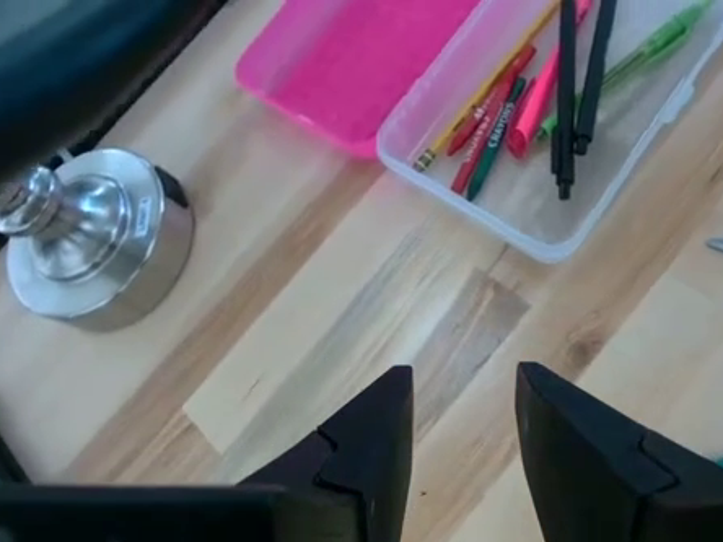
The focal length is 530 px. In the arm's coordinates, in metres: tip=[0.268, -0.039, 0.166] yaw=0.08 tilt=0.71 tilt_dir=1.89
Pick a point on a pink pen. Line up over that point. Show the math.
Pink pen: at (521, 132)
Spot straight below the gripper: (508, 445)
Error right in the picture ≈ 0.018 m
Error up in the picture ≈ 0.176 m
Picture right, in the arm's axes = (cos(yaw), sin(yaw)) = (cos(0.08), sin(0.08)) = (0.997, 0.080)
Picture up, in the arm's axes = (-sin(yaw), cos(yaw)) = (-0.080, 0.997)
Move = error right · picture right + error up · picture up = 0.018 · (0.997, 0.080) + 0.176 · (-0.080, 0.997) = (0.004, 0.177) m
Target = tip + move = (0.268, -0.039) + (0.004, 0.177) = (0.272, 0.138) m
Length of the move = √(0.004² + 0.177²) = 0.177 m
Lined up to begin with (within 0.02 m)? 0.177 ≥ 0.02, so no
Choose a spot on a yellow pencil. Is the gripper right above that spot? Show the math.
Yellow pencil: at (427, 157)
Spot straight below the gripper: (508, 445)
Error right in the picture ≈ -0.039 m
Error up in the picture ≈ 0.172 m
Picture right, in the arm's axes = (cos(yaw), sin(yaw)) = (cos(0.08), sin(0.08)) = (0.997, 0.080)
Picture up, in the arm's axes = (-sin(yaw), cos(yaw)) = (-0.080, 0.997)
Move = error right · picture right + error up · picture up = -0.039 · (0.997, 0.080) + 0.172 · (-0.080, 0.997) = (-0.053, 0.168) m
Target = tip + move = (0.268, -0.039) + (-0.053, 0.168) = (0.215, 0.129) m
Length of the move = √((-0.053)² + 0.168²) = 0.176 m
Lined up (within 0.02 m)? 0.176 ≥ 0.02, so no
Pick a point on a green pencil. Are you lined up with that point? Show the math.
Green pencil: at (486, 163)
Spot straight below the gripper: (508, 445)
Error right in the picture ≈ -0.004 m
Error up in the picture ≈ 0.163 m
Picture right, in the arm's axes = (cos(yaw), sin(yaw)) = (cos(0.08), sin(0.08)) = (0.997, 0.080)
Picture up, in the arm's axes = (-sin(yaw), cos(yaw)) = (-0.080, 0.997)
Move = error right · picture right + error up · picture up = -0.004 · (0.997, 0.080) + 0.163 · (-0.080, 0.997) = (-0.017, 0.162) m
Target = tip + move = (0.268, -0.039) + (-0.017, 0.162) = (0.251, 0.123) m
Length of the move = √((-0.017)² + 0.162²) = 0.163 m
Lined up (within 0.02 m)? 0.163 ≥ 0.02, so no
